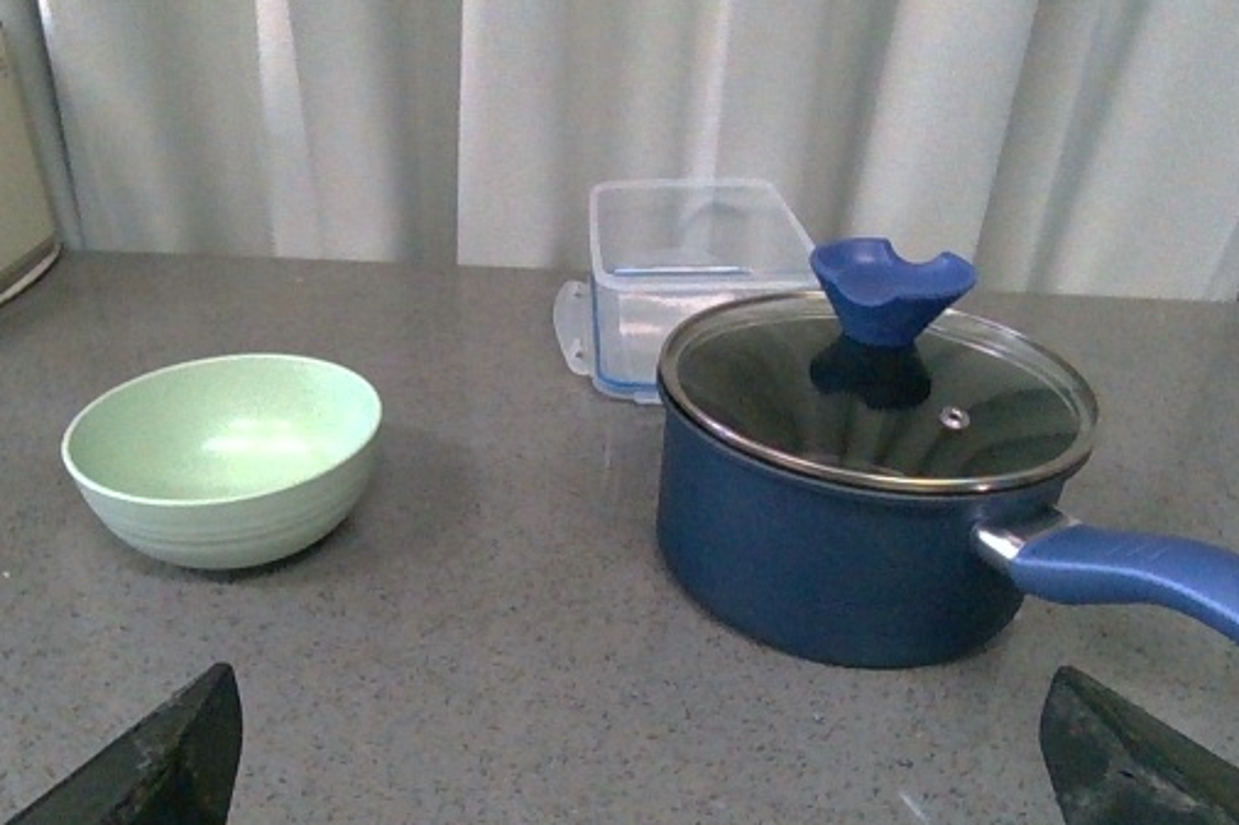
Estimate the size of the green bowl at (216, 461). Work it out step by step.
Real span ≈ 12.5 cm
Edges: (64, 462), (373, 462)
Apparent span = 373 − 64 = 309 px
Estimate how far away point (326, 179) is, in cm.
74.5
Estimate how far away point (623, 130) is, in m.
0.721
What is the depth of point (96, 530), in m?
0.454
